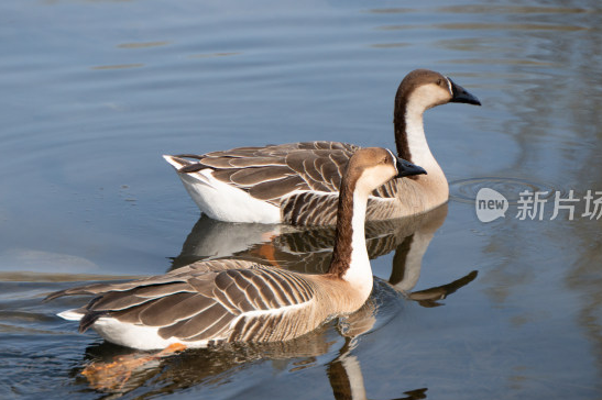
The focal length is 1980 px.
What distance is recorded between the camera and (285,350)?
45.5ft

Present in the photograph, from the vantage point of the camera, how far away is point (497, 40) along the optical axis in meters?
27.6

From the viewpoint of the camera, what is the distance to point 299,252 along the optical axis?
60.8ft

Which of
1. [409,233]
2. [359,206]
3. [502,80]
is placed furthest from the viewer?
[502,80]

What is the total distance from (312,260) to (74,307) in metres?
3.63

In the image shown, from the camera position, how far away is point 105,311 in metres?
13.0

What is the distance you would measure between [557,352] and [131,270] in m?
4.61

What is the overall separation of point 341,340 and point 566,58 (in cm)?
1233

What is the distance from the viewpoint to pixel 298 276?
14812mm

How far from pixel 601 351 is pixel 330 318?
235cm

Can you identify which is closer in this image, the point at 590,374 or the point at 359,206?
the point at 590,374

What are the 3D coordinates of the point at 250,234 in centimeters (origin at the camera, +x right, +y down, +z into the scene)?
(-49, 34, 1934)

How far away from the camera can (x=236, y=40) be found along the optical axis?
2783 centimetres

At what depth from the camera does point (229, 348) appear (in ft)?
45.3

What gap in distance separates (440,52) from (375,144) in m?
4.98

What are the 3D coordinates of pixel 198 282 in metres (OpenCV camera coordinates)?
(-0.72, 0.58, 13.90)

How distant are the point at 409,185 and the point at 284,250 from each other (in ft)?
5.50

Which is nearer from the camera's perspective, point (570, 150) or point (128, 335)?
point (128, 335)

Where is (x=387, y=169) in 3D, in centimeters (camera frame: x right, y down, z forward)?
(70, -24, 1600)

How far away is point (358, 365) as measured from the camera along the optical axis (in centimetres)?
1325

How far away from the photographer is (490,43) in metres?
27.4

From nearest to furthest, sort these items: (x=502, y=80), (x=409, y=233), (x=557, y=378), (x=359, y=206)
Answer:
(x=557, y=378)
(x=359, y=206)
(x=409, y=233)
(x=502, y=80)

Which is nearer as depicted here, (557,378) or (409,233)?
(557,378)
